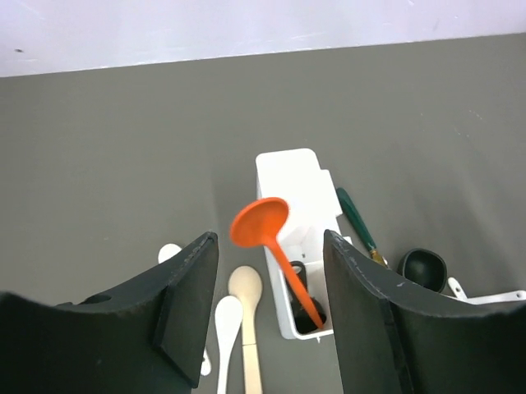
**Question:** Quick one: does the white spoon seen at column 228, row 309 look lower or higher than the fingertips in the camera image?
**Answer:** lower

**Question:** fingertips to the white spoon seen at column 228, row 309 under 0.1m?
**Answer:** no

